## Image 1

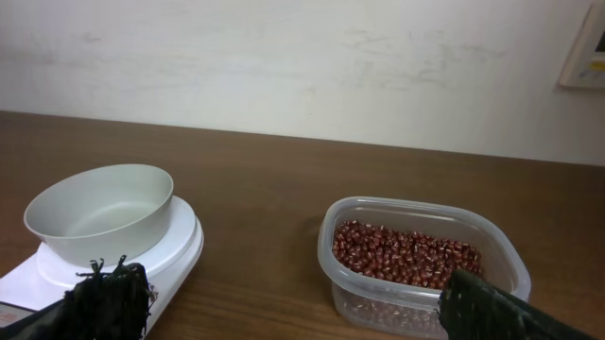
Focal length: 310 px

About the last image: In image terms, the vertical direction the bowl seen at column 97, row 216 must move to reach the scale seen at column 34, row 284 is down.
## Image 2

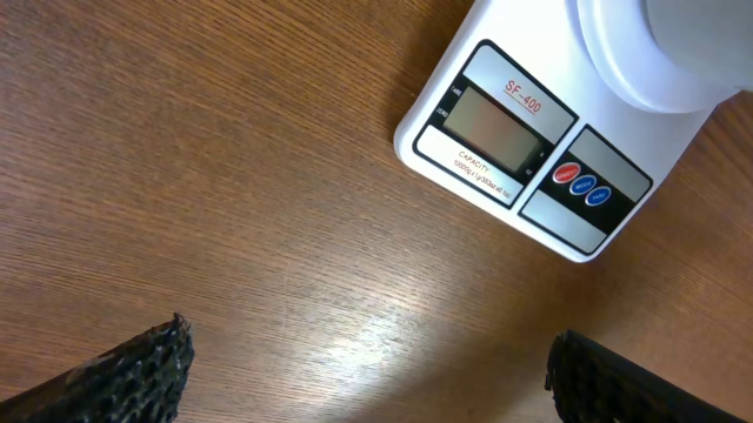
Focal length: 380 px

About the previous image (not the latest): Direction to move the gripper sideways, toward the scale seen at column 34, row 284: left.
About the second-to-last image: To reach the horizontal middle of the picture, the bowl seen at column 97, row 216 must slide right.
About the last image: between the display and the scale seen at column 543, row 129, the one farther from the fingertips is the scale.
